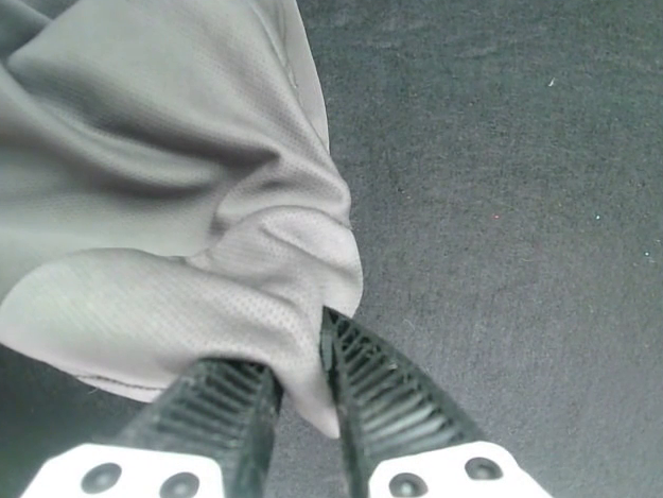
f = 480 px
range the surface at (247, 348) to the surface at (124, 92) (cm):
10.1
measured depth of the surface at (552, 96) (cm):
21.2
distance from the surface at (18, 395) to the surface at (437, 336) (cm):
18.6
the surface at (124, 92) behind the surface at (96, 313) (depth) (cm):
4.6
